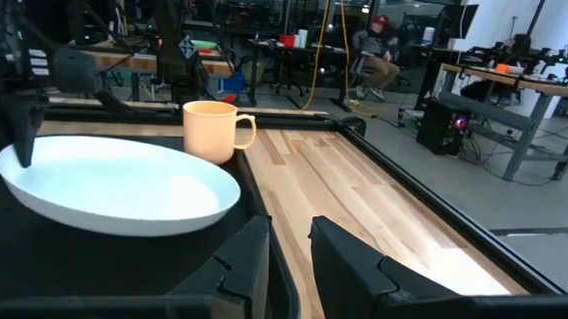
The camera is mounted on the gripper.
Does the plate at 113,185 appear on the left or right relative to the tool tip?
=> The side of the gripper that the plate at 113,185 is on is the left.
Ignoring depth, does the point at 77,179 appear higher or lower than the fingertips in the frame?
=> In the frame, the point at 77,179 appears higher than the fingertips.
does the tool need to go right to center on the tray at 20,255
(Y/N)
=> N
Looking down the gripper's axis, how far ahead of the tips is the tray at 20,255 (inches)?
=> To be level with the tray at 20,255, the gripper must still advance 6.5 inches.
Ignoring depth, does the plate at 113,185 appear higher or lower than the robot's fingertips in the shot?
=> In the shot, the plate at 113,185 appears higher than the robot's fingertips.
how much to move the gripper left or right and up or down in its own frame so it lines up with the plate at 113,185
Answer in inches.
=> The alignment correction needed for the plate at 113,185 in the tool frame is 8.1 inches left and 3.8 inches down.
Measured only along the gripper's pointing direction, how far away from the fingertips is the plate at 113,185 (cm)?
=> Along where the gripper points, the separation between its tips and the plate at 113,185 is 28.6 centimeters.
